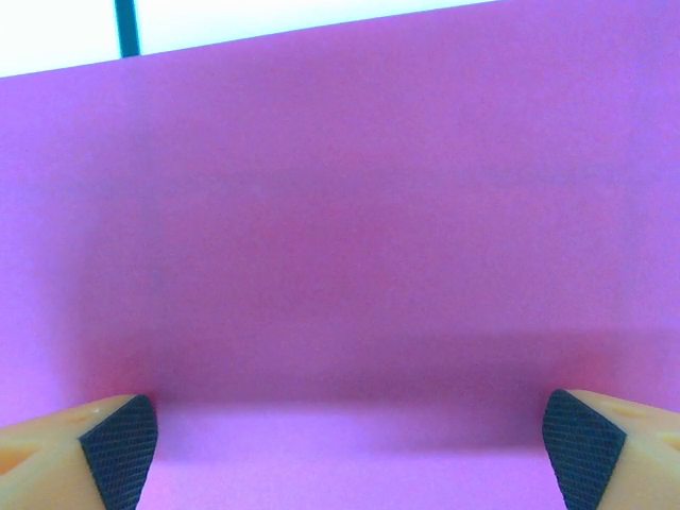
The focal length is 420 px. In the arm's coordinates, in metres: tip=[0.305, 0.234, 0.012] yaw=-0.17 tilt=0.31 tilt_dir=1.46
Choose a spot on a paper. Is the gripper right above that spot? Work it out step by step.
Paper: at (351, 213)
Where the gripper would land: (349, 407)
Gap right in the image ~ 0.002 m
Gap up in the image ~ 0.044 m
Image right, in the arm's axes = (cos(yaw), sin(yaw)) = (cos(-0.17), sin(-0.17)) = (0.986, -0.169)
Image up, in the arm's axes = (-sin(yaw), cos(yaw)) = (0.169, 0.986)
Move = gap right * image right + gap up * image up = 0.002 * (0.986, -0.169) + 0.044 * (0.169, 0.986) = (0.009, 0.043) m
New position = tip + move = (0.305, 0.234) + (0.009, 0.043) = (0.314, 0.277) m
Length of the move = sqrt(0.009**2 + 0.043**2) = 0.044 m
Lined up (within 0.02 m)? 0.044 >= 0.02, so no
